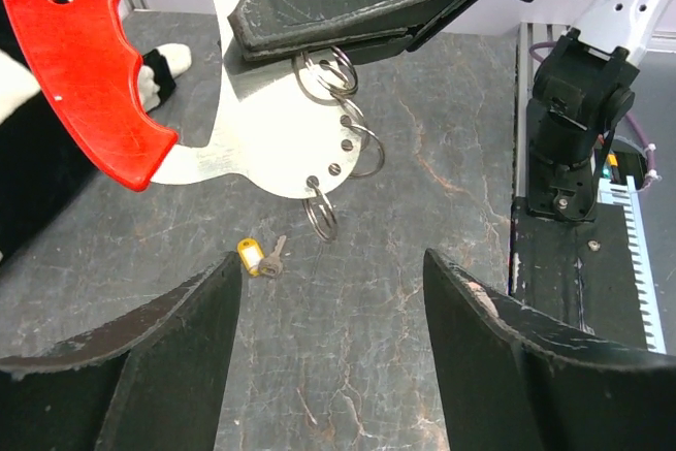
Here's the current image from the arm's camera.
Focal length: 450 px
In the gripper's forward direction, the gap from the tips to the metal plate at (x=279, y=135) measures 2 centimeters.
